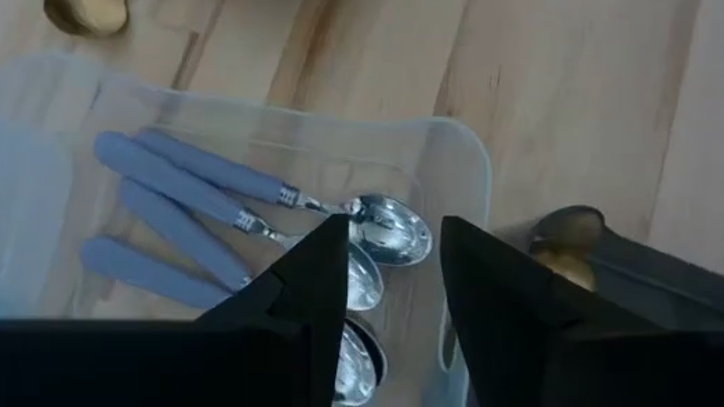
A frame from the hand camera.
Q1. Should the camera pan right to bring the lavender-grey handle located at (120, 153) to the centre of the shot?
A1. no

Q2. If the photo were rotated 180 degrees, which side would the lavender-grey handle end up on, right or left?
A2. right

